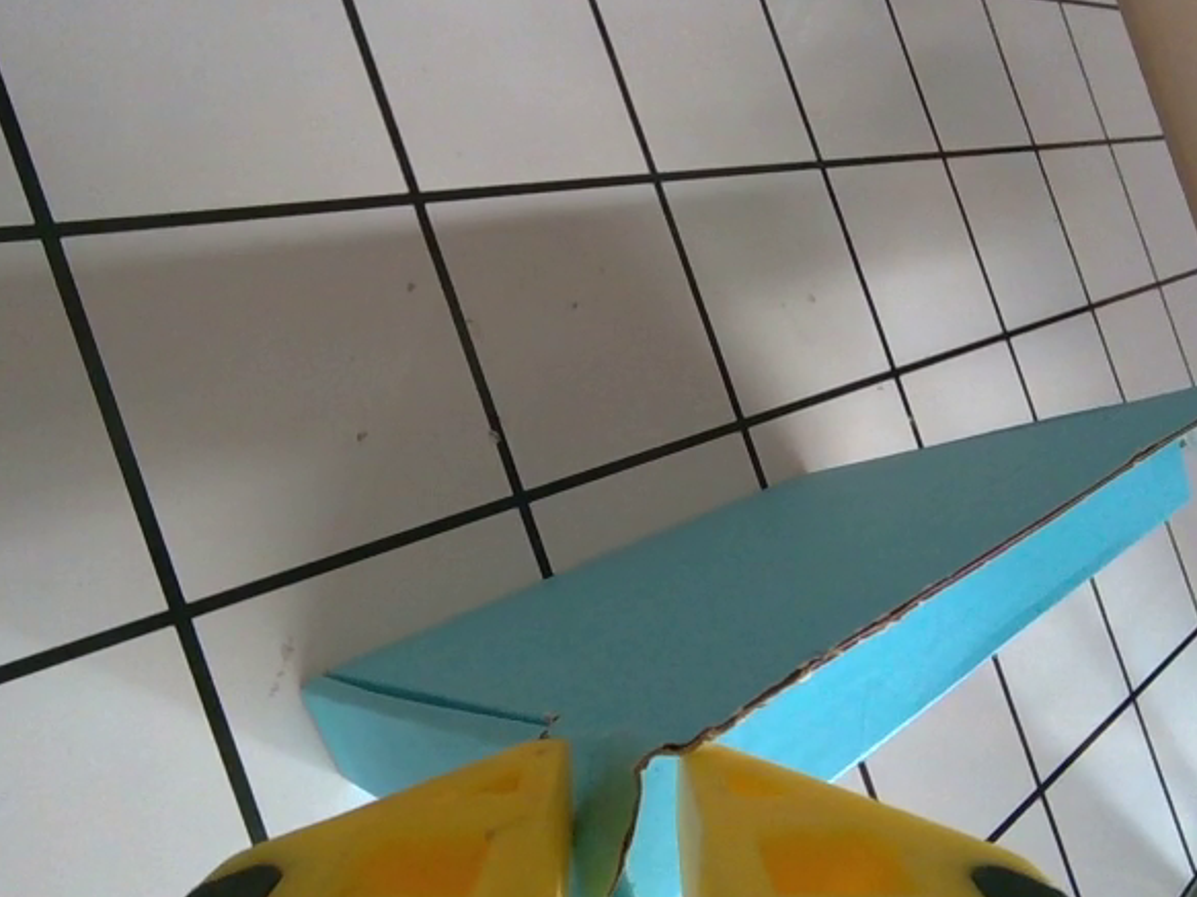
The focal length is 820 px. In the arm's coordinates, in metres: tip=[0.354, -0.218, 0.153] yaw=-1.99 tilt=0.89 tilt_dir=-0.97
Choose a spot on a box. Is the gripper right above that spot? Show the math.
Box: pixel (779, 583)
Where the gripper would land: (622, 780)
Gap right in the picture: about 0.048 m
Gap up in the picture: about 0.030 m
Picture right, in the arm's axes = (cos(yaw), sin(yaw)) = (cos(-1.99), sin(-1.99)) = (-0.407, -0.913)
Picture up, in the arm's axes = (-sin(yaw), cos(yaw)) = (0.913, -0.407)
Move = gap right * picture right + gap up * picture up = 0.048 * (-0.407, -0.913) + 0.030 * (0.913, -0.407) = (0.008, -0.056) m
Target = tip + move = (0.354, -0.218) + (0.008, -0.056) = (0.362, -0.274) m
Distance to move = sqrt(0.008^2 + (-0.056)^2) = 0.057 m
Lined up (within 0.02 m)? 0.057 >= 0.02, so no
